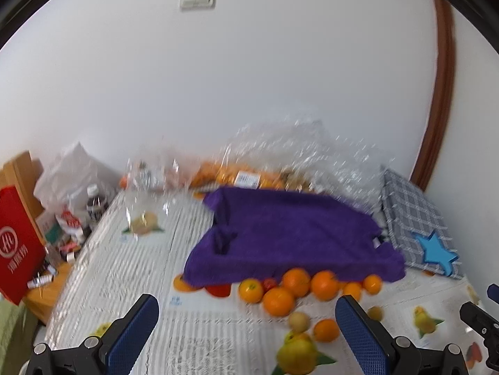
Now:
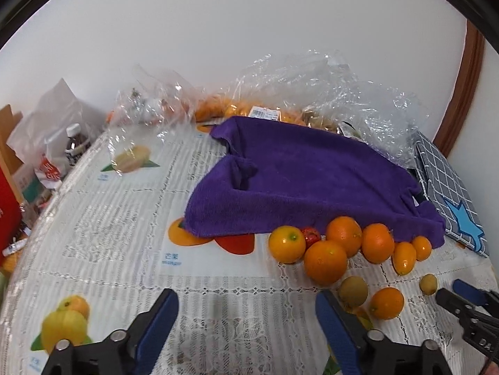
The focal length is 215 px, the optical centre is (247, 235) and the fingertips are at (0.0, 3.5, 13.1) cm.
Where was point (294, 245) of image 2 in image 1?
[254, 292]
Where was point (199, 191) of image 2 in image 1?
[192, 255]
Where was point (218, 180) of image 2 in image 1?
[205, 248]
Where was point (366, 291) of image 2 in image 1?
[308, 322]
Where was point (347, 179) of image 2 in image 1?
[312, 233]
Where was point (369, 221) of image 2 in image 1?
[319, 269]
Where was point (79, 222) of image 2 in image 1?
[109, 273]
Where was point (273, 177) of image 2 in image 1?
[250, 238]
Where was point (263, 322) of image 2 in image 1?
[232, 340]
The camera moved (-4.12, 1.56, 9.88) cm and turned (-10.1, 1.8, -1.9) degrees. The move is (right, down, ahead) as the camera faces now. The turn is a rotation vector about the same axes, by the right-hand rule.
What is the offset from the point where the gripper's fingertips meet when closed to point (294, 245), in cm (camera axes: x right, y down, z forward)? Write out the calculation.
Match in image 1: (254, 292)
Lens distortion: small
With the camera's turn undone = (254, 292) rotated by (10.1, -1.8, 1.9) degrees = (246, 253)
Disparity in x = 246 - 294 = -48 px
Pixels from centre = 246 - 247 = -1 px
Depth = (focal length · move right - pixels from centre · move ahead) / disparity = (215 · (-4.12) - (-1) · 9.88) / (-48) = (-885.8 - (-9.88)) / (-48) = -875.92 / (-48) = 18.2 cm
Right of the camera = (x - centre x) · depth / focal length = (294 - 247) · 18.2 / 215 = 4.0 cm
Down from the camera = (y - centre y) · depth / focal length = (245 - 235) · 18.2 / 215 = 0.8 cm
Offset = (right, down, depth) - fingertips = (4.0, 0.8, 18.2) - (0.0, 3.5, 13.1) = (4.0, -2.7, 5.1) cm
Is that point where the fingertips would close? no
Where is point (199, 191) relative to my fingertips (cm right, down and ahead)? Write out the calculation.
Match in image 1: (192, 255)
Lens distortion: too large to triangulate
Estimated depth ≈ 20.1 cm
Right of the camera ≈ -4.7 cm
Down from the camera ≈ -4.3 cm
Offset = (right, down, depth) - fingertips = (-4.7, -4.3, 20.1) - (0.0, 3.5, 13.1) = (-4.7, -7.8, 7.0) cm
Is that point where the fingertips would close? no
